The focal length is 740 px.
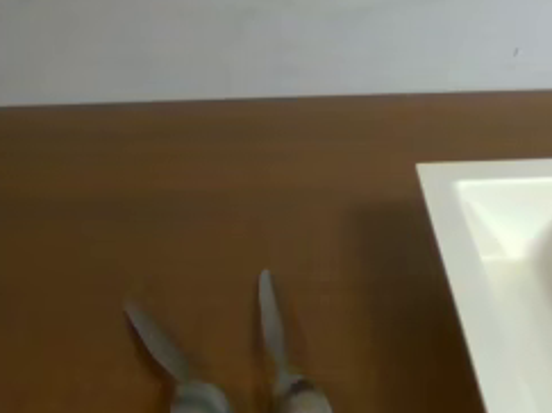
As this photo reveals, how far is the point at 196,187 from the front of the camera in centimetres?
50.7

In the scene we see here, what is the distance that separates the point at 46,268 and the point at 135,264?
52 mm

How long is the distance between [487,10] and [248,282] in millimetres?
319

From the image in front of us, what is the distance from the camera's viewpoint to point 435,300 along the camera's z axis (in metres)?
0.386

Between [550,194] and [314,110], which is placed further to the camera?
[314,110]

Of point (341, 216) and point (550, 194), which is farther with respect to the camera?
point (341, 216)

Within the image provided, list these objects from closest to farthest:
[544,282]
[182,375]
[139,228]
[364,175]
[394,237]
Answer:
[182,375]
[544,282]
[394,237]
[139,228]
[364,175]

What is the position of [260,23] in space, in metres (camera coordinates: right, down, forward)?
(-0.012, -0.148, 0.601)

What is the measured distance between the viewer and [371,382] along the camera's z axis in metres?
0.339

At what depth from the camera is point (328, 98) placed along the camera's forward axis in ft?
2.045

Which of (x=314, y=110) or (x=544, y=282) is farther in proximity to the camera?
(x=314, y=110)

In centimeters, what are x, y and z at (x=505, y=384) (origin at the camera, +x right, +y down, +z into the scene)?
(8.5, 6.6, 27.0)

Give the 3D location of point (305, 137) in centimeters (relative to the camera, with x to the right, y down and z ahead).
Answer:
(2.3, -5.3, 56.2)

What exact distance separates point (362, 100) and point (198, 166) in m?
0.162

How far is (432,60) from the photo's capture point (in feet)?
1.987

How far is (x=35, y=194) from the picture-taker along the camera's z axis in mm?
516

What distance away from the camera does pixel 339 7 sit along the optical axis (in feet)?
1.930

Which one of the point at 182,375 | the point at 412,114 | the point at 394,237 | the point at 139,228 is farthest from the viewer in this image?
the point at 412,114

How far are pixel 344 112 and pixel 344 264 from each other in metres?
0.210

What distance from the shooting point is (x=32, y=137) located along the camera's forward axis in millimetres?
593

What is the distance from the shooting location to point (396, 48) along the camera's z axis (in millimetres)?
603

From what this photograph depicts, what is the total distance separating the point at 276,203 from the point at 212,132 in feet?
0.404

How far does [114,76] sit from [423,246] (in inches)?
12.97
